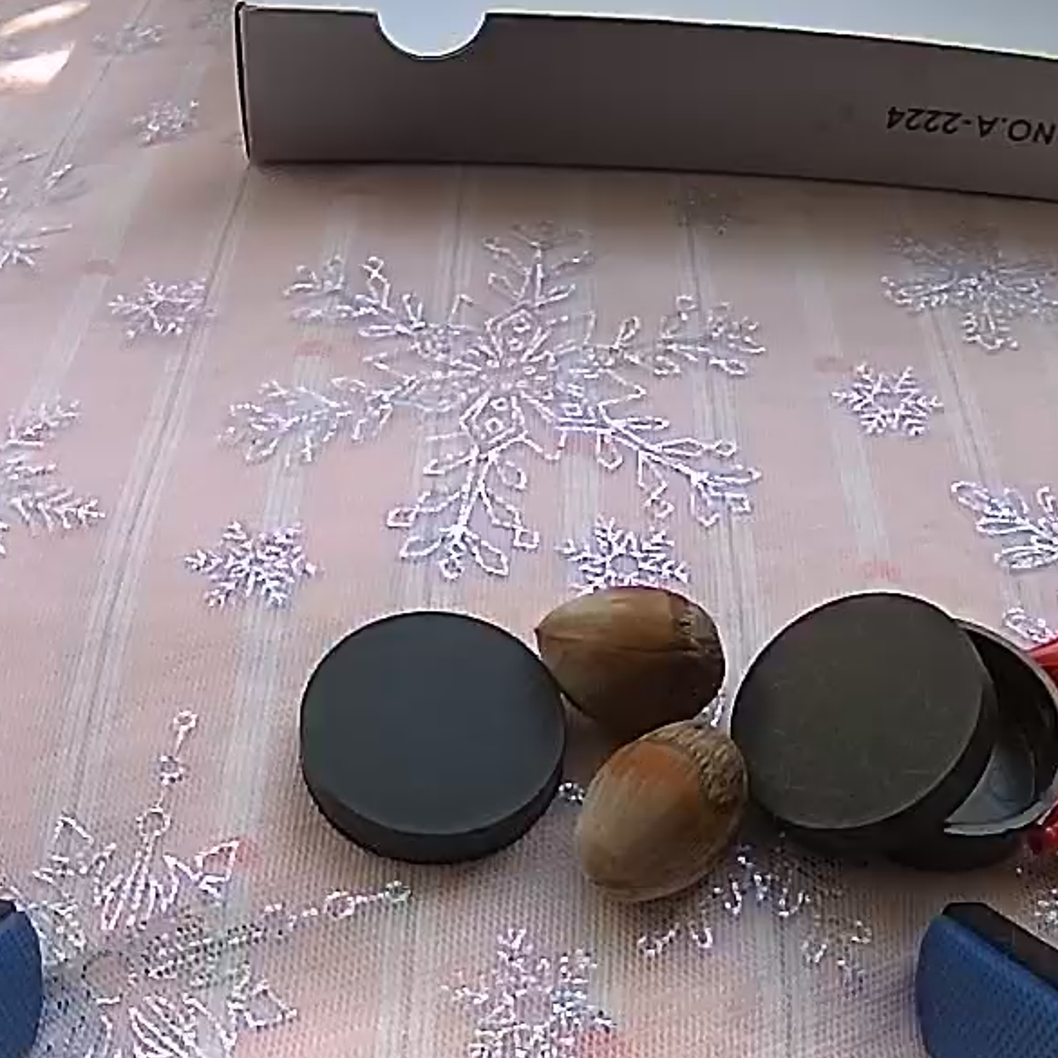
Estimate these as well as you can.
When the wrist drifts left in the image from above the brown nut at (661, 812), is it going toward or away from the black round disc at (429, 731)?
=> toward
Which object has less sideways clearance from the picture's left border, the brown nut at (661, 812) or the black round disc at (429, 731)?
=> the black round disc
